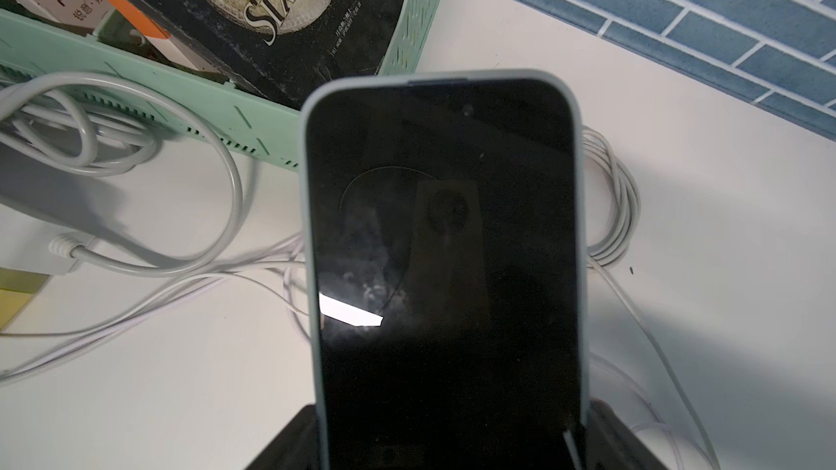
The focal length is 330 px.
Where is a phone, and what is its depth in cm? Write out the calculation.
Position in the image: (441, 160)
Edge pixels: (307, 288), (584, 281)
Size in pixels = √((584 - 307)² + (288 - 281)²) = 277 px
Physical size ≈ 6.8 cm
Distance = focal length · physical size / size in pixels = 330 · 6.8 / 277 = 8.1 cm
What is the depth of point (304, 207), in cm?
8.1
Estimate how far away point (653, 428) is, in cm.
26.9
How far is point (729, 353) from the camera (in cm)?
29.9
